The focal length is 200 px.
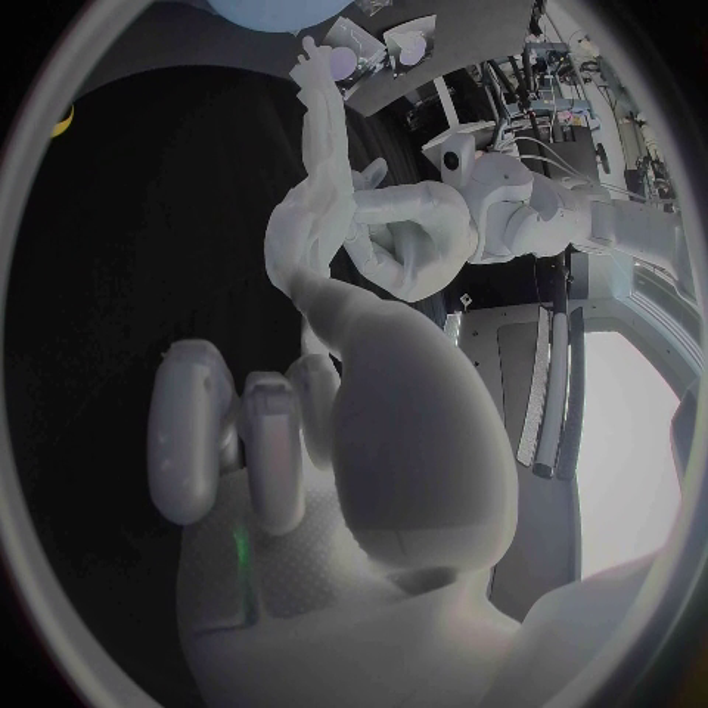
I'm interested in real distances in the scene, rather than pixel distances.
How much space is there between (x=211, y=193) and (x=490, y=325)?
2.49 metres

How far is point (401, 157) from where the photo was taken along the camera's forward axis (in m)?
1.57

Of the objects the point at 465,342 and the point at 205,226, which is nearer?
the point at 205,226

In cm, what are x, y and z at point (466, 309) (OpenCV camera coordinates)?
(155.0, -46.1, 232.1)

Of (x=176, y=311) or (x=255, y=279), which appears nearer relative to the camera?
(x=176, y=311)

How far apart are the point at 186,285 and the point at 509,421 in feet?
5.92

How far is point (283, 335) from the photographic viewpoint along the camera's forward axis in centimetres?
61.1

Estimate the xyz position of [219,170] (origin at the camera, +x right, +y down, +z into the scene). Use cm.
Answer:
(-37.2, -42.1, 40.9)

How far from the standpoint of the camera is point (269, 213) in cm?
55.9

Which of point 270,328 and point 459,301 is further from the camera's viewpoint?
point 459,301

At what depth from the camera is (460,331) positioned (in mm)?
2057

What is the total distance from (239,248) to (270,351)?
262 mm

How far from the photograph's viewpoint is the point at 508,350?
156.1 cm

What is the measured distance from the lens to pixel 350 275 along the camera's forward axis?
0.90m

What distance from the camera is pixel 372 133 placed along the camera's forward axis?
1.14m

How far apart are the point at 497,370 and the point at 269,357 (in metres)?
1.79

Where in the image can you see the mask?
(322, 140)

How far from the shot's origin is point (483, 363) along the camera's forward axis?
5.258ft
